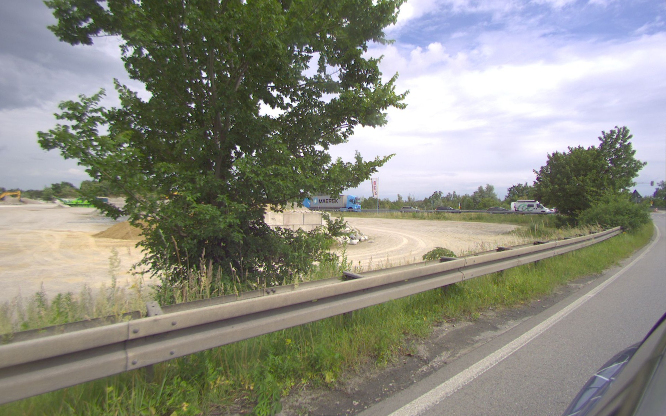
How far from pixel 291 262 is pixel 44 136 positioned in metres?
15.2

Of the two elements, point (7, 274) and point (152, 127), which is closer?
point (152, 127)

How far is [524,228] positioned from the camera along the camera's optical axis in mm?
42626

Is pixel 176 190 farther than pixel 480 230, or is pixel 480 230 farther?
pixel 480 230

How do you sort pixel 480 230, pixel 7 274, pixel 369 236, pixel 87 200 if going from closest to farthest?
pixel 87 200, pixel 7 274, pixel 369 236, pixel 480 230

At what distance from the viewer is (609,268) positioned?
8.22m

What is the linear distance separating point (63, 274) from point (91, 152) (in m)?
14.8

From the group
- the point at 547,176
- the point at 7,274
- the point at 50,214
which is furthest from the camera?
the point at 50,214

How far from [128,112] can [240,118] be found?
76.1 inches

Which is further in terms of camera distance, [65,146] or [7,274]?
[7,274]

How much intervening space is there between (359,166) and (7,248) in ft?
88.0

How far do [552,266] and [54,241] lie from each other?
102 ft

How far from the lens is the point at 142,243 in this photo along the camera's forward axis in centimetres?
438

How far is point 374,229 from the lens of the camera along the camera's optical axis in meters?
39.8

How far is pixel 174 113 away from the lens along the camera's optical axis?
5.71 metres

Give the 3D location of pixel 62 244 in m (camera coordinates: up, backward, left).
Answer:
(-2.74, -23.95, 18.49)

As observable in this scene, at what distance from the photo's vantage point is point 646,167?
1214 inches

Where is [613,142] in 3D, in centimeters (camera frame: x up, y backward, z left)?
(569, -3300, -2735)

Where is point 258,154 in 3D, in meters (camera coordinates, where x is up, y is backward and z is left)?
(0.64, -4.64, 0.94)

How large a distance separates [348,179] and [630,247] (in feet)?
34.7

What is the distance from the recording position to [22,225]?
129 feet

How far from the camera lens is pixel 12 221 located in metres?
44.8

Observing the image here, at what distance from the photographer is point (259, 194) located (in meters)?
5.12
